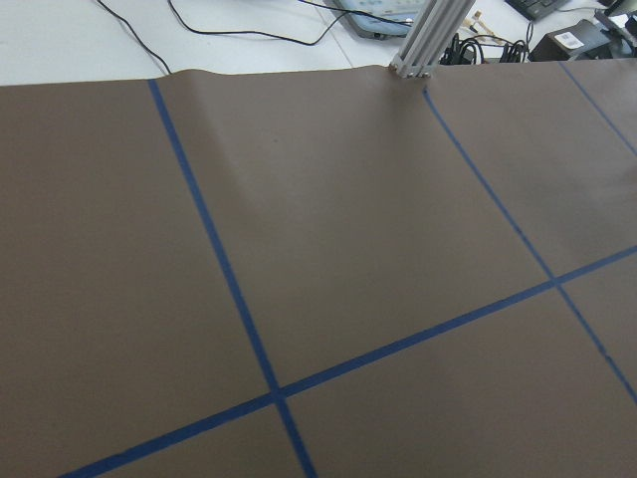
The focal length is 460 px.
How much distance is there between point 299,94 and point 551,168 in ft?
1.304

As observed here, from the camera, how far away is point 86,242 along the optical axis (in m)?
0.443

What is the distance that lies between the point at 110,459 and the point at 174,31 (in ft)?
2.256

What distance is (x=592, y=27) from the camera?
3.563ft

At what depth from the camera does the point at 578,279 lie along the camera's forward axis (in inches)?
23.50

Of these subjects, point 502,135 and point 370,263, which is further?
point 502,135

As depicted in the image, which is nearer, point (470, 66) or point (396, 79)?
point (396, 79)

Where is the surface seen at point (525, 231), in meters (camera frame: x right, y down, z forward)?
(0.274, -0.014, 0.615)

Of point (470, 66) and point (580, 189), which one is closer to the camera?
point (580, 189)

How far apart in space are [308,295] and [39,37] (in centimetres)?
59.5

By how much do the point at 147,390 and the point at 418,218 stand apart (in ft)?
1.185

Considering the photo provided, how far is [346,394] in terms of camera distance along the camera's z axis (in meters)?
0.436

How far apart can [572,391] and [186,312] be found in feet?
1.378

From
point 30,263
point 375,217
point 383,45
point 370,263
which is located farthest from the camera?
point 383,45

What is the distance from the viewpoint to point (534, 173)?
26.97 inches

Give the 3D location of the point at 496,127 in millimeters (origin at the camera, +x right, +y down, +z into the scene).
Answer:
(274, -176, 717)

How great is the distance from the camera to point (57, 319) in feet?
1.316

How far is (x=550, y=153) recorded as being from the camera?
72.2 cm

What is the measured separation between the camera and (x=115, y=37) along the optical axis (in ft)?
2.440

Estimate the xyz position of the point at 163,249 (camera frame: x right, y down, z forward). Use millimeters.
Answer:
(-155, 8, 462)

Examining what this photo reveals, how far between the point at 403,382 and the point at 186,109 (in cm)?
40.3

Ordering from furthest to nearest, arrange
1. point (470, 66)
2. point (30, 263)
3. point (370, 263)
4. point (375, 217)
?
1. point (470, 66)
2. point (375, 217)
3. point (370, 263)
4. point (30, 263)

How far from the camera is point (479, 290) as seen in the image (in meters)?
0.544
